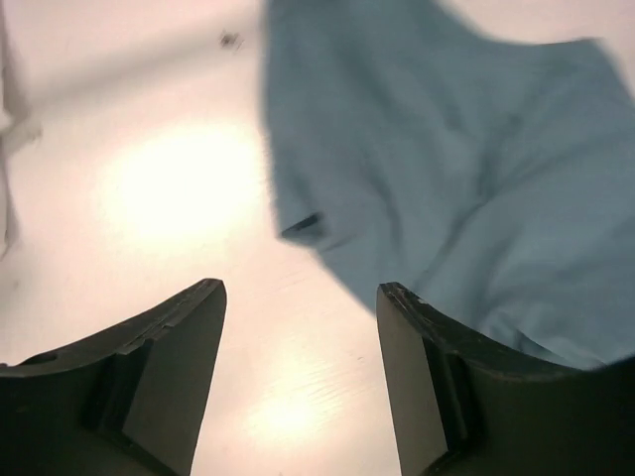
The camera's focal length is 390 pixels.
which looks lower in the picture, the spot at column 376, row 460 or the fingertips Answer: The spot at column 376, row 460.
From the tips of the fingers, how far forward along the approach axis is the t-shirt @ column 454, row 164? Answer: 20.6 cm.
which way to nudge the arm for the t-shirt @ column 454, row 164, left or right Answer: Right.
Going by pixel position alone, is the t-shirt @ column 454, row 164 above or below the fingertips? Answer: Above.
